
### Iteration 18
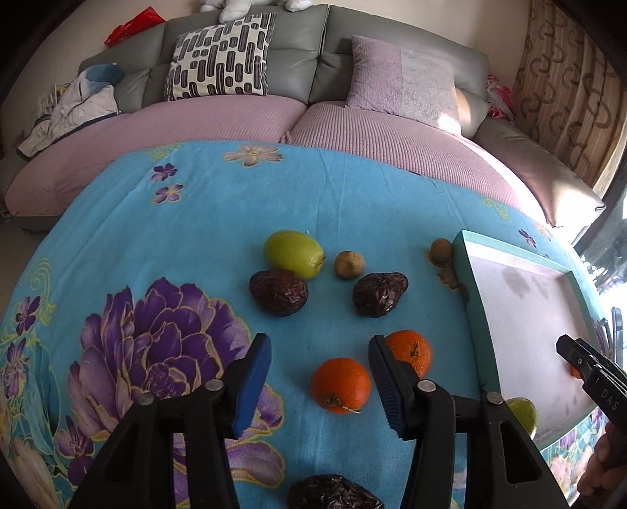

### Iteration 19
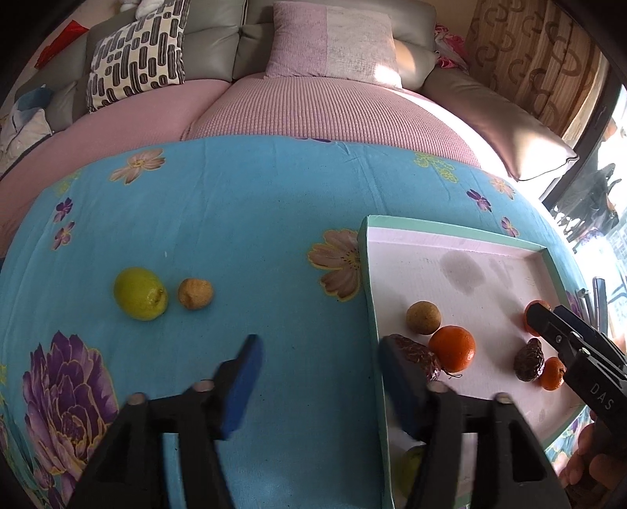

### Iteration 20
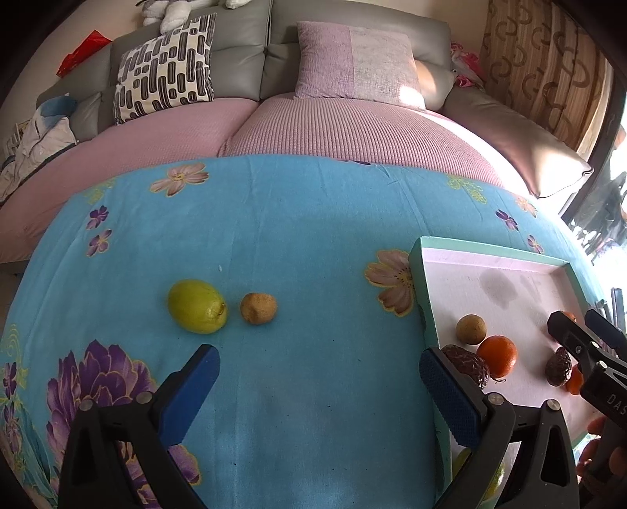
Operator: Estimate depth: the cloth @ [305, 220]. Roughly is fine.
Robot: Approximately 237 millimeters.
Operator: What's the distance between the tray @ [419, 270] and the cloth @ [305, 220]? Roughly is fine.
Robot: Just about 120 millimeters.
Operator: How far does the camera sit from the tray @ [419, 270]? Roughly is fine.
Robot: The depth is 184 millimeters.
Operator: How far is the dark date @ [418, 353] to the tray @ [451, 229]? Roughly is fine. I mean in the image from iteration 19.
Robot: ~133 millimeters
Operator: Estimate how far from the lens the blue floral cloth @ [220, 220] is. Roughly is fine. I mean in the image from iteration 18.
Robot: I'd estimate 223 millimeters.
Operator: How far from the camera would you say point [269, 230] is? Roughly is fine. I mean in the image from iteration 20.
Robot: Maybe 224 millimeters.
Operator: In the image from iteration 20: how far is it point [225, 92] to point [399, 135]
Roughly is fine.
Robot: I'd say 633 millimeters.
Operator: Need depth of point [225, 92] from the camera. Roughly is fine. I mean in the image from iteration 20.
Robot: Roughly 607 millimeters.
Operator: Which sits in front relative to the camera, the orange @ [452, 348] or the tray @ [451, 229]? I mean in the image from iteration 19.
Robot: The orange.
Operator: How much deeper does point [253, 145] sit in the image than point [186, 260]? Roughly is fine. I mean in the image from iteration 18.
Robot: 147 millimeters.
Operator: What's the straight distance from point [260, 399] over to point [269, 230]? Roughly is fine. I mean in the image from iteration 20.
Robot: roughly 151 millimeters
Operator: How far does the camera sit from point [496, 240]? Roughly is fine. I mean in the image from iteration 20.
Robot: The camera is 250 millimeters from point [496, 240].
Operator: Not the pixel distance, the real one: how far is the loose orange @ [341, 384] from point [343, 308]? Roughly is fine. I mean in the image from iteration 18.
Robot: Close to 71 millimeters.
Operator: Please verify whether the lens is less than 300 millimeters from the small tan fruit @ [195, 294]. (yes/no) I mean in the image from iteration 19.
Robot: yes
